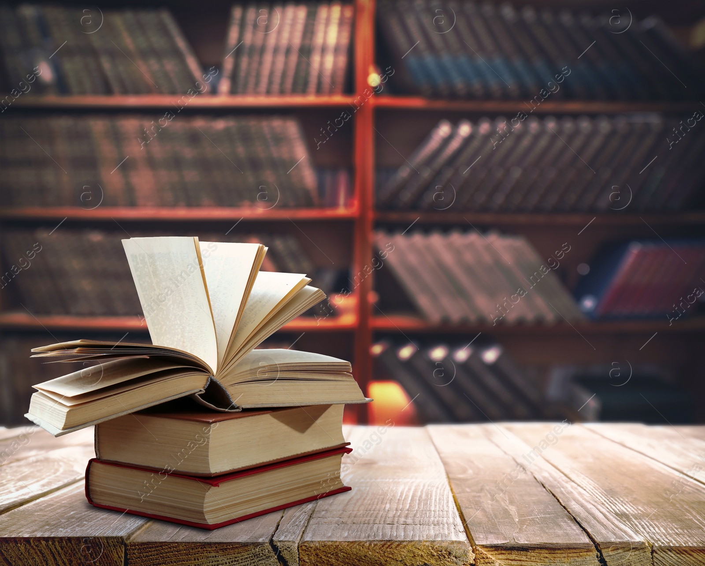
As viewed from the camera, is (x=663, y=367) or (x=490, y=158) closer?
(x=490, y=158)

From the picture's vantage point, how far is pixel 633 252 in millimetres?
2105

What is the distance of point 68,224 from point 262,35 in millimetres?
1083

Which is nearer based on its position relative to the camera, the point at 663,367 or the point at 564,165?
the point at 564,165

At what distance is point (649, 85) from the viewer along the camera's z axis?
2.15m

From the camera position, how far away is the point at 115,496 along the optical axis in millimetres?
552

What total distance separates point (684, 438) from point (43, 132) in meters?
2.20

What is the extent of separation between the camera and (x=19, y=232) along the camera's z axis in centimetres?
215

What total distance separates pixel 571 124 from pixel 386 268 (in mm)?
894

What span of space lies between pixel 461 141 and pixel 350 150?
511 millimetres

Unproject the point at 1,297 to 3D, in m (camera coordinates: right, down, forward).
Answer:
(-1.38, 0.06, 2.26)

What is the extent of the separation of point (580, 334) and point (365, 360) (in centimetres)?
99

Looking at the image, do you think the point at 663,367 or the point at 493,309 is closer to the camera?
the point at 493,309

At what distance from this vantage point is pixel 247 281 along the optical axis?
583 mm

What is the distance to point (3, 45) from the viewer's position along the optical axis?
2.11 m

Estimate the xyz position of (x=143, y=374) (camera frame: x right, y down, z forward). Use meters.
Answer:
(-0.19, 0.08, 0.51)

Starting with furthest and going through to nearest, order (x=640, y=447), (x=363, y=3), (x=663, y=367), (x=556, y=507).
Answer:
1. (x=663, y=367)
2. (x=363, y=3)
3. (x=640, y=447)
4. (x=556, y=507)

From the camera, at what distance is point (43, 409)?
529mm

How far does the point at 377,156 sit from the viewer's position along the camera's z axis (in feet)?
7.92

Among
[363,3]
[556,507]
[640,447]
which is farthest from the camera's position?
[363,3]

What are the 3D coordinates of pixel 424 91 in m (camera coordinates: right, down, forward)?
(0.27, -0.71, 2.11)

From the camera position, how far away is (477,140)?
2.10 meters

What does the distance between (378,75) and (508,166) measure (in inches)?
26.1
